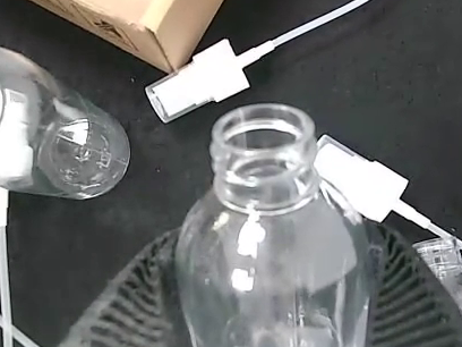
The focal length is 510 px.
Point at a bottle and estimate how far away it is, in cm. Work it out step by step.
Location: (15, 132)
Edge pixels: (22, 191), (36, 64)
Apparent span = √((36 − 22)² + (191 − 64)²) = 128 px
True span ≈ 3.9 cm
Distance = focal length × true span ÷ apparent span = 510 × 3.9 ÷ 128 = 15.5 cm
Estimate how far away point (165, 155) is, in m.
0.23
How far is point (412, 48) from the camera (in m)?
0.24
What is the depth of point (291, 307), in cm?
10.7
